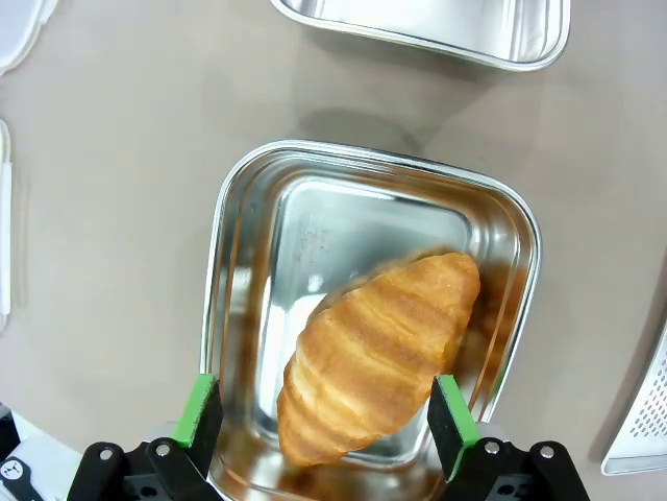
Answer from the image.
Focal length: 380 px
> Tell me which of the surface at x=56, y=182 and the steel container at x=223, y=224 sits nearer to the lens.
the steel container at x=223, y=224
